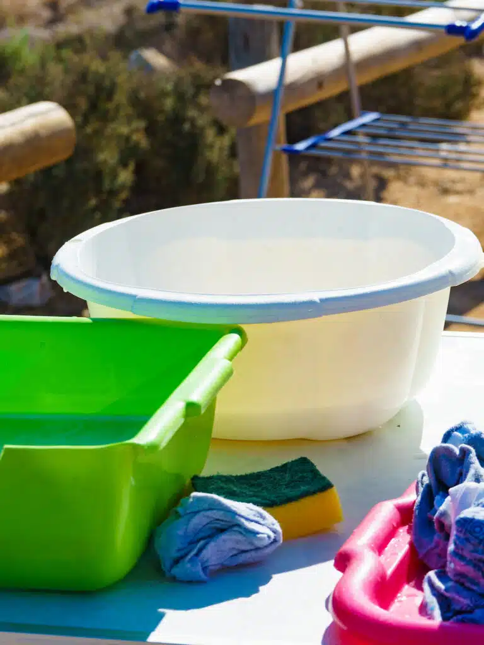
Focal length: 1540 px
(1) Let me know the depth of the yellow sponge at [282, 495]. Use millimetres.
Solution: 1254 mm
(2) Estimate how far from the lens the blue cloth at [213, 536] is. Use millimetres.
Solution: 1194 mm
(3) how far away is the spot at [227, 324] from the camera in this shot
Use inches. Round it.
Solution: 51 in
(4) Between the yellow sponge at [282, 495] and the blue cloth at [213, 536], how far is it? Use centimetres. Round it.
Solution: 8 cm
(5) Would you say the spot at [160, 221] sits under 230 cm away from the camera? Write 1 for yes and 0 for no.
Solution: 1
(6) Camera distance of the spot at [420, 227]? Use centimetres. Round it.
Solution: 152 cm
